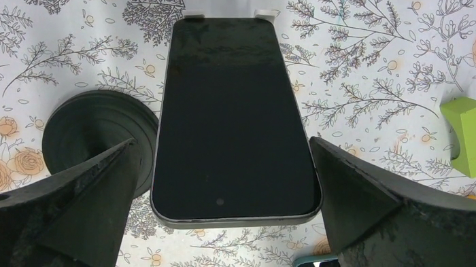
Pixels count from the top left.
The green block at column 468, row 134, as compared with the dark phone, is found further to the right in the image.
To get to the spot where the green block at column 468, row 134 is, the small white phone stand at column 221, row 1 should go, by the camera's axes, 231 millimetres right, 115 millimetres down and 26 millimetres forward.
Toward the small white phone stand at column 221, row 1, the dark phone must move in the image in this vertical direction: up.
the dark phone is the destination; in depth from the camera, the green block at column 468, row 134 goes closer
